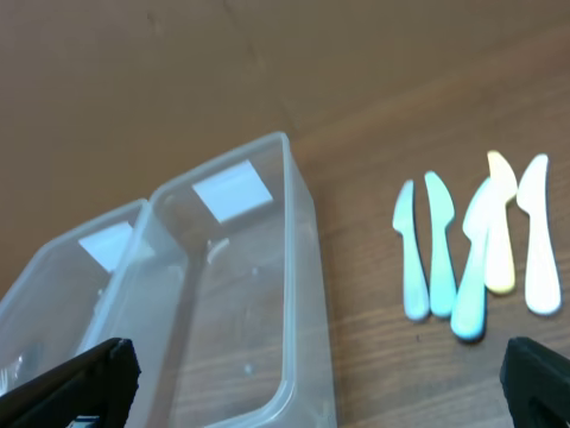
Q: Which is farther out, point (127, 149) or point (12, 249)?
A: point (12, 249)
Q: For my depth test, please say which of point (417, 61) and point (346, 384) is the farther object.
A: point (417, 61)
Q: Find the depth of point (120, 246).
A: 0.537 m
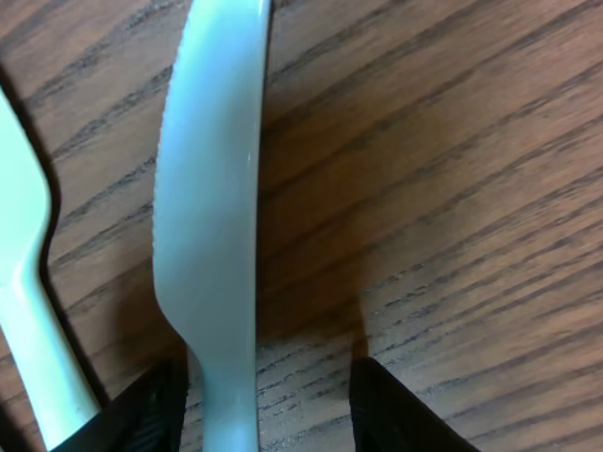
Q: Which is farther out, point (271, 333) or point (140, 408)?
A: point (271, 333)
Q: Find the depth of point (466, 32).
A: 0.081 m
